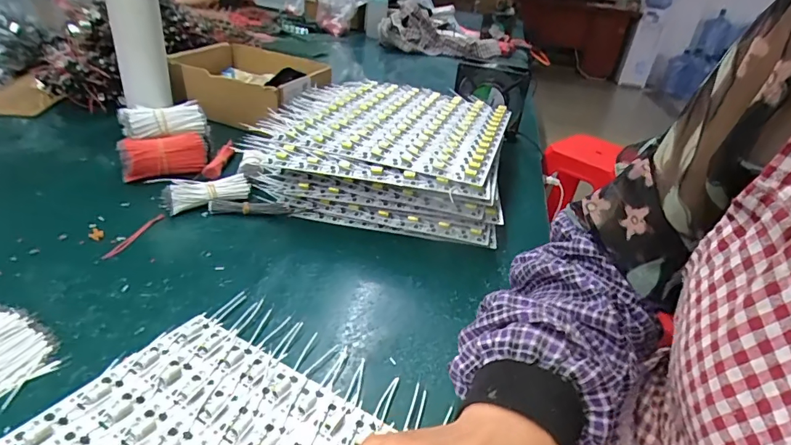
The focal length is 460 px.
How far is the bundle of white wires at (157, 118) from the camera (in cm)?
56.4
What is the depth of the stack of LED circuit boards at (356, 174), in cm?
61.6
